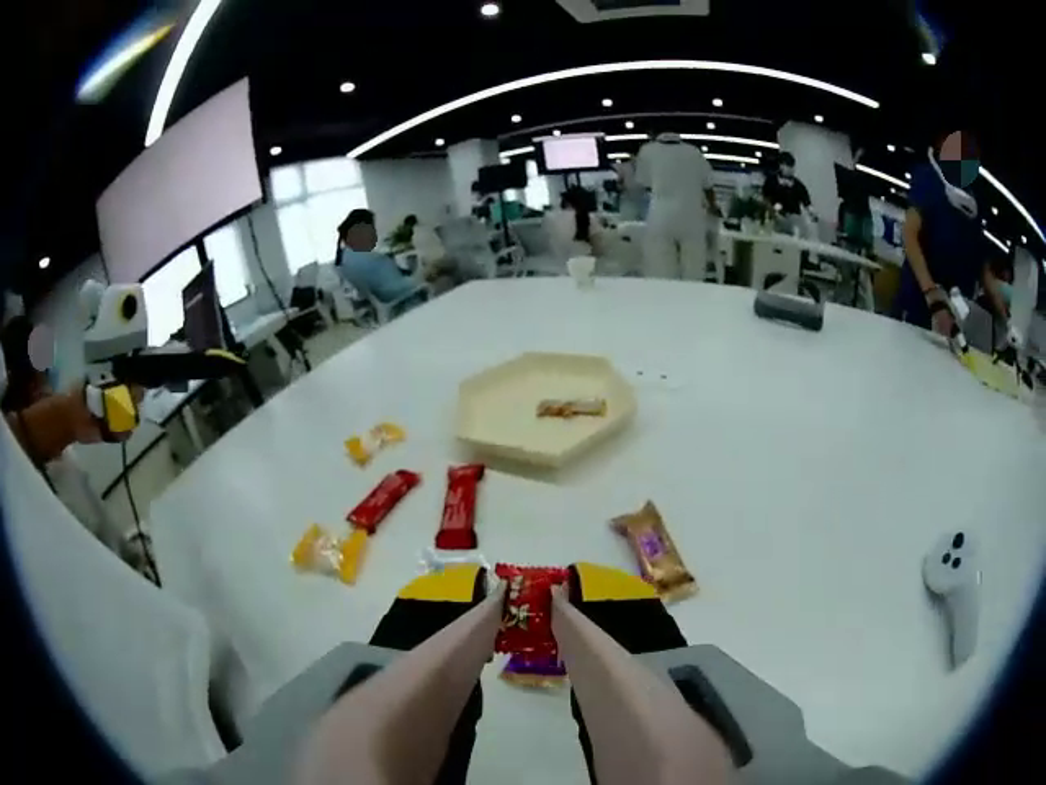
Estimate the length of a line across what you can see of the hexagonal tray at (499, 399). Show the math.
Real size ≈ 20.5 cm
Edge pixels: (458, 404), (634, 414)
Size in pixels = sqrt((634 - 458)^2 + (414 - 404)^2) = 176 px
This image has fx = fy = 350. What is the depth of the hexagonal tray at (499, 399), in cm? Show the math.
Depth = focal length * real size / size in pixels = 350 * 20.5 / 176 = 40.8 cm
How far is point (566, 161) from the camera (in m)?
2.326
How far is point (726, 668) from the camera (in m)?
0.044
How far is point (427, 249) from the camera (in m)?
3.043
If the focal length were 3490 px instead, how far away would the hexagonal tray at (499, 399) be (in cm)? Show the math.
Depth = focal length * real size / size in pixels = 3490 * 20.5 / 176 = 406.5 cm
